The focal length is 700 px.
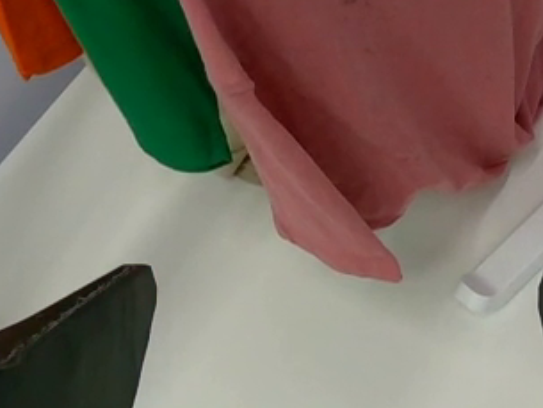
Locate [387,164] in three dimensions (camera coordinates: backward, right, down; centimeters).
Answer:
(-42.2, 7.1, -2.4)

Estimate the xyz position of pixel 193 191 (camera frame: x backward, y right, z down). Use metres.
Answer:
(-0.713, -0.077, -0.013)

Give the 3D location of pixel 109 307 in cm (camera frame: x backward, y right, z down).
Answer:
(-12.8, -2.8, 1.8)

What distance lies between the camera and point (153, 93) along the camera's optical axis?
0.47 meters

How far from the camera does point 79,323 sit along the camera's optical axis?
0.12 metres

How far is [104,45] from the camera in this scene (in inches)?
17.31

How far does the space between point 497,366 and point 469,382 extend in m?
0.02

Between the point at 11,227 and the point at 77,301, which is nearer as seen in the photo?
the point at 77,301

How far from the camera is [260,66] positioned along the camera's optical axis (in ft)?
1.11

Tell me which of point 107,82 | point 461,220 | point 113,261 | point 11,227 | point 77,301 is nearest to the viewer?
point 77,301

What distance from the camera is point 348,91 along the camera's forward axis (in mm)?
384

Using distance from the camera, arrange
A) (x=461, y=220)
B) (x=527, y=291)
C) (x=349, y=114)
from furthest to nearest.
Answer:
(x=461, y=220) > (x=527, y=291) > (x=349, y=114)

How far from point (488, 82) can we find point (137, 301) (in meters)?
0.38

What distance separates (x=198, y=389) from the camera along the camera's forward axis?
59.6 cm

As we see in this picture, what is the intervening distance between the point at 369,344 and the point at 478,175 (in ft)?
0.52

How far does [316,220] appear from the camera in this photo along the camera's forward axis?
1.353 ft

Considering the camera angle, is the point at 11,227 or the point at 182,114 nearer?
the point at 182,114

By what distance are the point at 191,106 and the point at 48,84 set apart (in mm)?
500

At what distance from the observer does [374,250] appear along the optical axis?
0.41 metres

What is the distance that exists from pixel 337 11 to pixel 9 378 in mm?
297

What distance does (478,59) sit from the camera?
0.45 metres

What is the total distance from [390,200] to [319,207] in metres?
0.07

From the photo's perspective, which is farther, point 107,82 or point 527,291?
point 527,291
